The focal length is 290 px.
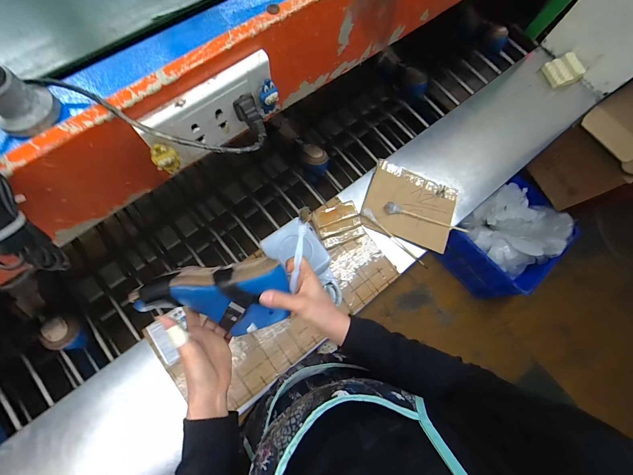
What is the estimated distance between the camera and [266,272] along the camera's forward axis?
1.290 feet

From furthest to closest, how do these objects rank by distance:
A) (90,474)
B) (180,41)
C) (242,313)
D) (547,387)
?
(547,387)
(90,474)
(242,313)
(180,41)

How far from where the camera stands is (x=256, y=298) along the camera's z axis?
15.15 inches

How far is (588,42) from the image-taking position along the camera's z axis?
0.784 meters

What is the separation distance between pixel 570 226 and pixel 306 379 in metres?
1.355

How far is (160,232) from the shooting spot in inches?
40.22

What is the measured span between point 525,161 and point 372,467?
865mm

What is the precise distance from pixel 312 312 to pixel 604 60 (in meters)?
1.049

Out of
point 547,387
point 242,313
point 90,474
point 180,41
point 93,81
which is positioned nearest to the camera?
point 93,81

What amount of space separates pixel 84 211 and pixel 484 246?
4.457 ft

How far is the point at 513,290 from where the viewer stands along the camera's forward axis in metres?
1.255

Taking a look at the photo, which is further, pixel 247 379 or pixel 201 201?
pixel 201 201

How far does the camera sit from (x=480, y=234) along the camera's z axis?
1282 millimetres

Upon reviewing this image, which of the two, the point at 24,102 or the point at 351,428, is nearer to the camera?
the point at 24,102

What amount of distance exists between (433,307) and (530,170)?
0.768 metres

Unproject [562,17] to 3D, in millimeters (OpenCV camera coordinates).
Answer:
(690, -616, 821)

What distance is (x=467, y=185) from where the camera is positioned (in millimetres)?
749

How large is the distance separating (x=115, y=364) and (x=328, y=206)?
543 mm

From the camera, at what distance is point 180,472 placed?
34.2 centimetres

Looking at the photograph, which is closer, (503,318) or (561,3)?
(561,3)

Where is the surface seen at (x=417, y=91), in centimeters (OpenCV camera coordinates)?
(28.7, -41.7, 83.7)

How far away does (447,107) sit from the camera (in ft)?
2.884

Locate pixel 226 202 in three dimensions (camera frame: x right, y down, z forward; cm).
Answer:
(-31.9, -12.4, 103.8)
